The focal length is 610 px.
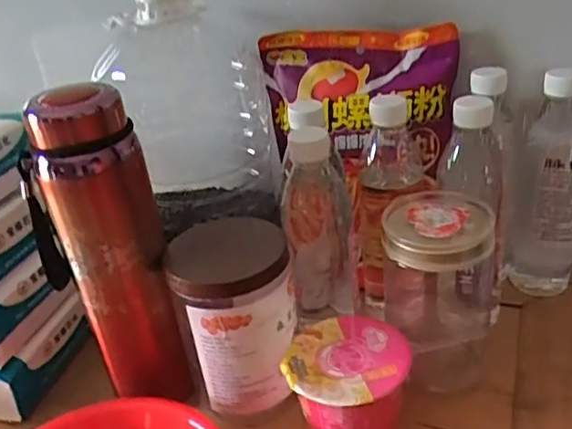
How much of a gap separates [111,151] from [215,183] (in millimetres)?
322

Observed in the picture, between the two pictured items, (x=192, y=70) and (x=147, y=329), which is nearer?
(x=147, y=329)

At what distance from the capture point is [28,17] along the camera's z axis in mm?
976

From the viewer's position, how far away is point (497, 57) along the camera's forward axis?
65.5cm

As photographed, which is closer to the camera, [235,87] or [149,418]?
[149,418]

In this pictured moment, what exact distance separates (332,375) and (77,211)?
22.5cm

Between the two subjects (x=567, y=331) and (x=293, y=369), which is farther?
(x=567, y=331)

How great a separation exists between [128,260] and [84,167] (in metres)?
0.08

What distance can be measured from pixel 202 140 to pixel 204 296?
1.062 ft

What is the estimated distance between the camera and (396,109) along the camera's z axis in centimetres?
50.7

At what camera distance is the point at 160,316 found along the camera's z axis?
508 millimetres

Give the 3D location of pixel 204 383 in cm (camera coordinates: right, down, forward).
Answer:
(-6.6, 13.9, 50.4)

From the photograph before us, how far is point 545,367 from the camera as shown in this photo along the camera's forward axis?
522 mm

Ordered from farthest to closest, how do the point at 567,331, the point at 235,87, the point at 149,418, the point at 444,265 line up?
the point at 235,87
the point at 567,331
the point at 149,418
the point at 444,265

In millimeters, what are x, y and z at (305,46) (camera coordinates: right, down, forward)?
(19, -167, 603)

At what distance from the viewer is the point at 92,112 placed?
0.43 m

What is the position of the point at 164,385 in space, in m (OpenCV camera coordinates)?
(-0.105, 0.149, 0.536)

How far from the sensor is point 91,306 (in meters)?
0.49

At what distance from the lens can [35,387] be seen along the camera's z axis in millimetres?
553

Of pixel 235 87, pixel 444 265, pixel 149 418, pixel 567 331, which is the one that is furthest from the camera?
pixel 235 87

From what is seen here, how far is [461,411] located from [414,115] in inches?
10.56

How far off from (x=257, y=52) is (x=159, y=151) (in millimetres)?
237

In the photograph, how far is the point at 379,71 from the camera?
1.965 ft
